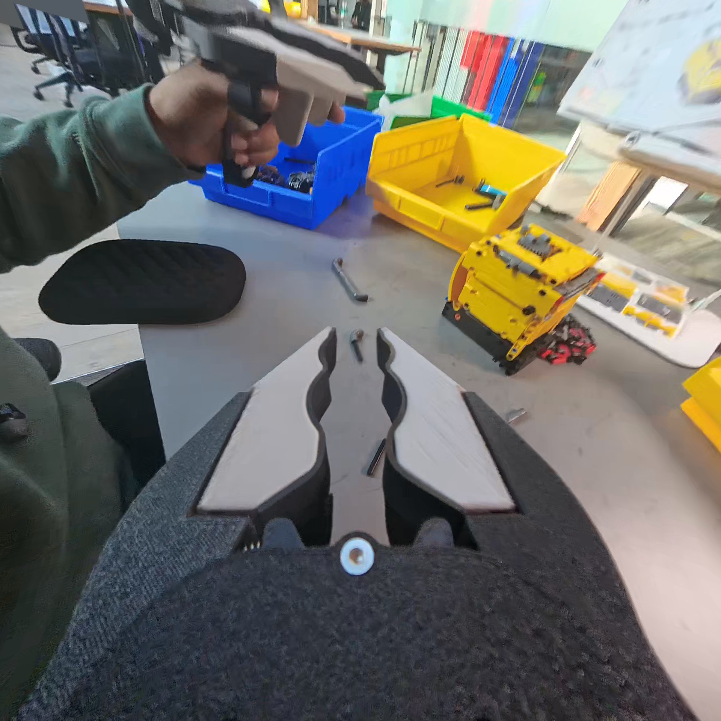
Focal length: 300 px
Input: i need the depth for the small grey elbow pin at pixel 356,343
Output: 30.3 centimetres
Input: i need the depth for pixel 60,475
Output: 22.5 centimetres
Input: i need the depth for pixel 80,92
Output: 276.5 centimetres
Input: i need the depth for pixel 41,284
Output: 127.4 centimetres
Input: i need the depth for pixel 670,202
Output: 282.4 centimetres
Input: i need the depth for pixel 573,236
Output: 54.9 centimetres
